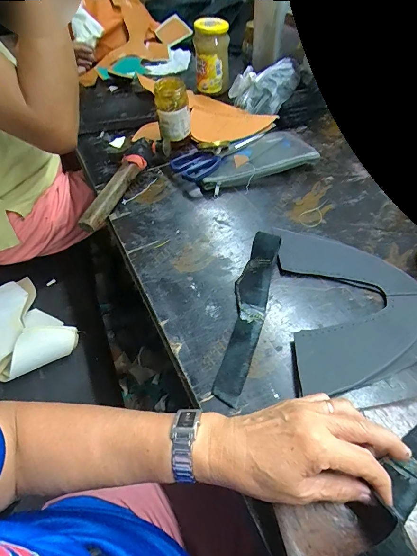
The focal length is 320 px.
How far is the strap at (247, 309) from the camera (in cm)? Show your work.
Edges: (264, 233), (226, 405)
Real span ≈ 20.3 cm
Apparent span = √((264 - 226)² + (405 - 233)²) = 176 px
Distance from the camera = focal length · real span / apparent span = 320 · 20.3 / 176 = 36.9 cm
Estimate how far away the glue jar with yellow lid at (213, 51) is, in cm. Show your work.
Edges: (211, 17), (211, 95)
Real span ≈ 16.7 cm
Apparent span = 95 - 17 = 78 px
Distance from the camera = focal length · real span / apparent span = 320 · 16.7 / 78 = 68.5 cm
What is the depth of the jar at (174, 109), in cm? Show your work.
Edges: (167, 76), (179, 141)
Real span ≈ 11.9 cm
Apparent span = √((179 - 167)² + (141 - 76)²) = 66 px
Distance from the camera = focal length · real span / apparent span = 320 · 11.9 / 66 = 57.7 cm
